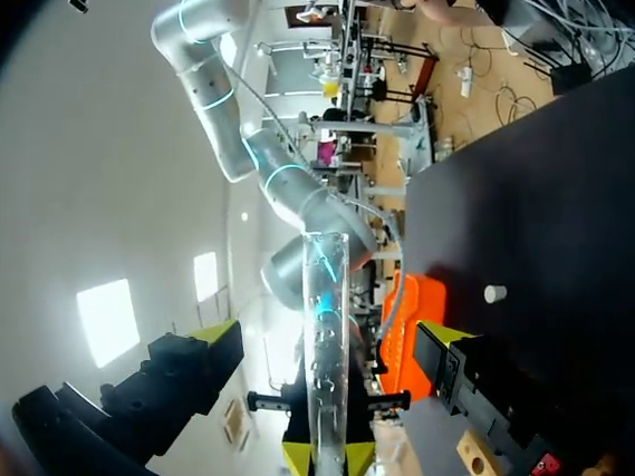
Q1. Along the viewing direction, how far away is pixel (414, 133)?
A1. The camera is 2040 millimetres from pixel (414, 133).

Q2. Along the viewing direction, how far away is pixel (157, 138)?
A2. The camera is 1885 millimetres from pixel (157, 138).

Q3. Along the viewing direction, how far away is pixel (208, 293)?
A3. The camera is 3046 millimetres from pixel (208, 293).

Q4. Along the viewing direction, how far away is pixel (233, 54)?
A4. The camera is 3101 millimetres from pixel (233, 54).

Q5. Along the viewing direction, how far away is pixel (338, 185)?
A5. The camera is 4671 millimetres from pixel (338, 185).

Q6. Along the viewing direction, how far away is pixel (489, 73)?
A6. The camera is 886 millimetres from pixel (489, 73).

